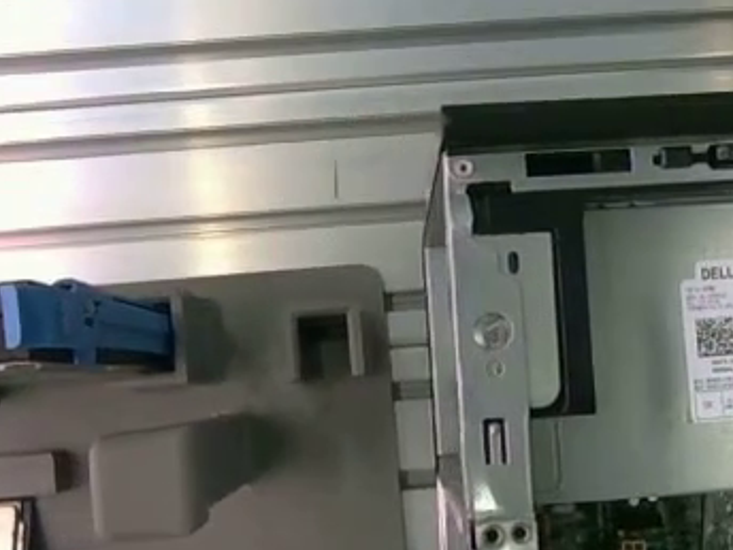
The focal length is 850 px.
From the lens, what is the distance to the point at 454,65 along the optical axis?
39.2 cm

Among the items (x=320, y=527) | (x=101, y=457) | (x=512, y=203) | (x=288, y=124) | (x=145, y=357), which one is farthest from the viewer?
(x=288, y=124)

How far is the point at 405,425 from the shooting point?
0.372 m

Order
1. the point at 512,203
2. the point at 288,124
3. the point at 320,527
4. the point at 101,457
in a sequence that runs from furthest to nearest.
the point at 288,124
the point at 320,527
the point at 101,457
the point at 512,203

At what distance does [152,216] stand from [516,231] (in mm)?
223

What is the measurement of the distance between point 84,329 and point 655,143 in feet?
0.544

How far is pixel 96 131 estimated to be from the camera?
39.4cm

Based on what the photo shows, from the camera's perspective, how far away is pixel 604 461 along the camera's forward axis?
8.40 inches

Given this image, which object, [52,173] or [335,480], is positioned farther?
[52,173]

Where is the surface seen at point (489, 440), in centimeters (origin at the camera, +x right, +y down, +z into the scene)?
(3.0, 4.0, 20.2)

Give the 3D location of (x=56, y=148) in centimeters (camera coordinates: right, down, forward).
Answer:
(-13.9, -5.7, 39.4)

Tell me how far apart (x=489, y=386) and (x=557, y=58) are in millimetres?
233

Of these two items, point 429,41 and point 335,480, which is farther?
point 429,41

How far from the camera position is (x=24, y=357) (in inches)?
8.83

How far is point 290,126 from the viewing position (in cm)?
39.1

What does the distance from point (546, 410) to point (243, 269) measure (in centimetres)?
20.7

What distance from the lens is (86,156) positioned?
15.48 inches

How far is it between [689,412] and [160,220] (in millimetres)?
255

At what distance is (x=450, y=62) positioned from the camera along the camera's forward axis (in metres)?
0.392

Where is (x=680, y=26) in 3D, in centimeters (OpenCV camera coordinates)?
(14.5, -11.5, 39.1)

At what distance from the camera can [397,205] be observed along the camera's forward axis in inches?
15.16

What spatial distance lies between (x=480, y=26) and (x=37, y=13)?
0.663 ft
